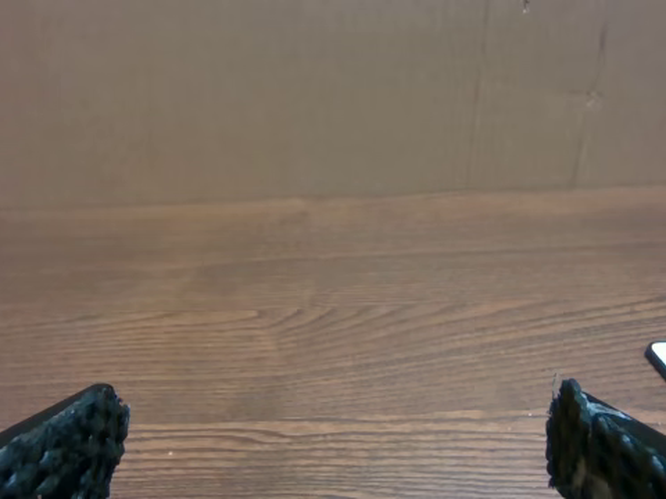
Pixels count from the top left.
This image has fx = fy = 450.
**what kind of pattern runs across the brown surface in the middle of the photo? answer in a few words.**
wavy wood grain

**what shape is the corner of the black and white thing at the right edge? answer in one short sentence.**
its visible corner is rounded.

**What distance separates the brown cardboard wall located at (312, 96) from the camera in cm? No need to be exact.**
About 57 centimeters

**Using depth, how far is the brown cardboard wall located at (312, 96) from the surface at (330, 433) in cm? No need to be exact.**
About 42 centimeters

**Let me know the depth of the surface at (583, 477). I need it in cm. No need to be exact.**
About 8 centimeters

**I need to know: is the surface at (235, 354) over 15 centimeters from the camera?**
Yes

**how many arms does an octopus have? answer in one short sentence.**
an octopus has eight arms.

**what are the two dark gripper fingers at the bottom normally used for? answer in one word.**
grasping

